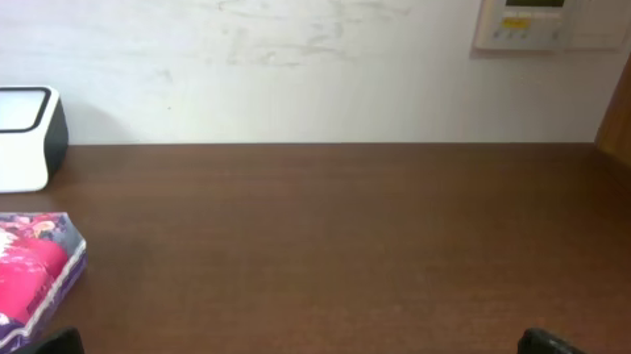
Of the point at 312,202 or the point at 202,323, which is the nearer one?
the point at 202,323

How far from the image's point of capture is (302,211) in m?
0.47

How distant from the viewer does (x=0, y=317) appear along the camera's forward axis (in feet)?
0.80

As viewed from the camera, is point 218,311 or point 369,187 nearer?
point 218,311

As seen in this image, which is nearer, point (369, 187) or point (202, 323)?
point (202, 323)

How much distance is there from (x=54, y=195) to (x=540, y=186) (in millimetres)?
594

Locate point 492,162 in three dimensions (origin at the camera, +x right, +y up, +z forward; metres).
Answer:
(0.252, 0.020, 0.626)

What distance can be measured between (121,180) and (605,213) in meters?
0.58

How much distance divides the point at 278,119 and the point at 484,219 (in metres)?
0.31

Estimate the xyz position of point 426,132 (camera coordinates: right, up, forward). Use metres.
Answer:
(0.168, 0.068, 0.666)

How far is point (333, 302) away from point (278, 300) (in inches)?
1.78

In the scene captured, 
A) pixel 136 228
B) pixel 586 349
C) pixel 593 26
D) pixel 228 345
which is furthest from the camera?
pixel 593 26

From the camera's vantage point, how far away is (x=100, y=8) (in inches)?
20.35

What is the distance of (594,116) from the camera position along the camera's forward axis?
0.70 metres

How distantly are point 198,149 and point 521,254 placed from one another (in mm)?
422

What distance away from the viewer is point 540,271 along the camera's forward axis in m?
0.40

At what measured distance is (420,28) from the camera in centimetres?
58.9

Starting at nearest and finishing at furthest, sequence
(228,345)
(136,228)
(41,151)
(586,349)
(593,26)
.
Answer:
(228,345), (586,349), (136,228), (41,151), (593,26)

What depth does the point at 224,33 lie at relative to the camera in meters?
0.55

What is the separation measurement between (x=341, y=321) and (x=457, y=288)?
0.374 feet

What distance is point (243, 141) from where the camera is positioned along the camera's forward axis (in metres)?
0.63

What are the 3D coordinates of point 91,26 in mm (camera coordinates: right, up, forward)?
(-279, 187, 524)

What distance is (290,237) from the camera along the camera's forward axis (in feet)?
1.39
